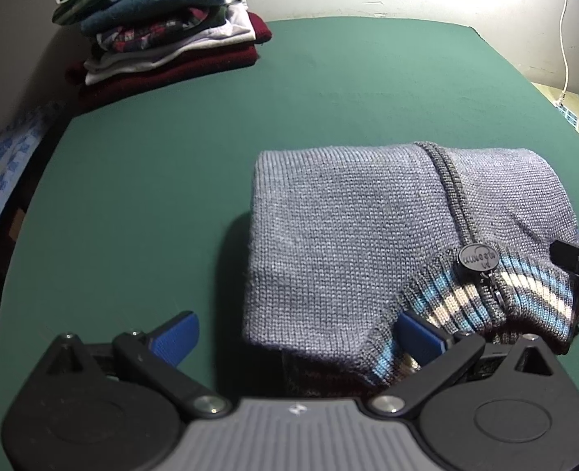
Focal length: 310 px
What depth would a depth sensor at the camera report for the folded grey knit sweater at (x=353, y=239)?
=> ~6.4 inches.
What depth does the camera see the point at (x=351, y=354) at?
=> ~5.2 inches.
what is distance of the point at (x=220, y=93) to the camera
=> ~13.5 inches.
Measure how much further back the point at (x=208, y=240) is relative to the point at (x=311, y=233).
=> ~2.6 inches.
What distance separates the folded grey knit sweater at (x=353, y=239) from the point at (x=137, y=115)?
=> ~12.7 inches.
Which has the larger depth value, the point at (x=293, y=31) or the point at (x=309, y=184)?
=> The point at (x=293, y=31).
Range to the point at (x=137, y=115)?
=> ~13.1 inches.
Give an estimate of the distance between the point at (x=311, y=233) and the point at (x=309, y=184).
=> ~1.2 inches.
